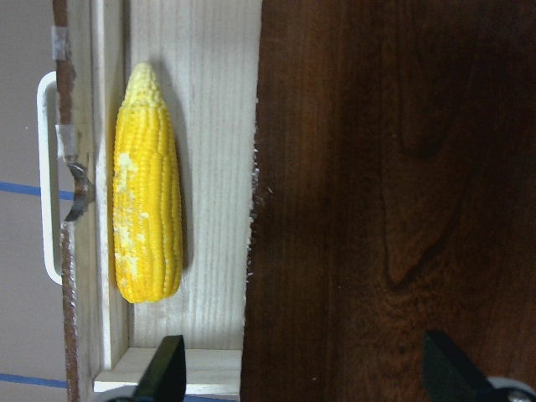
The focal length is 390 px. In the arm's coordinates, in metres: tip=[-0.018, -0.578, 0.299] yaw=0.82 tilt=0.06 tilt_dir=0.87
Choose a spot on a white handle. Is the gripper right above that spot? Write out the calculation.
White handle: pixel (47, 84)
Going straight down, the gripper lands at: (281, 274)
Offset right in the picture ≈ -0.172 m
Offset up in the picture ≈ 0.136 m
Picture right, in the arm's axes = (cos(yaw), sin(yaw)) = (cos(0.82), sin(0.82)) = (0.682, 0.731)
Picture up, in the arm's axes = (-sin(yaw), cos(yaw)) = (-0.731, 0.682)
Move = offset right × picture right + offset up × picture up = -0.172 × (0.682, 0.731) + 0.136 × (-0.731, 0.682) = (-0.217, -0.033) m
Target = tip + move = (-0.018, -0.578) + (-0.217, -0.033) = (-0.235, -0.611) m
Distance to move = √((-0.217)² + (-0.033)²) = 0.219 m
Lined up (within 0.02 m)? 0.219 ≥ 0.02, so no
